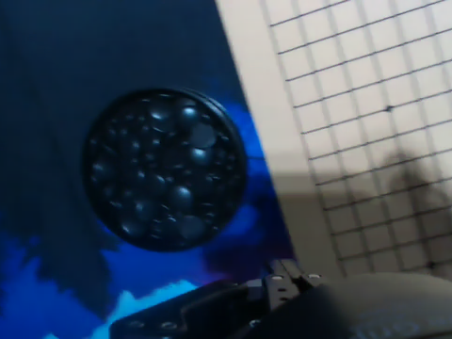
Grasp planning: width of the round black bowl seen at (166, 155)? 12.9 centimeters.
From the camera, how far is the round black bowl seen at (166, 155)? 33.3 centimeters.
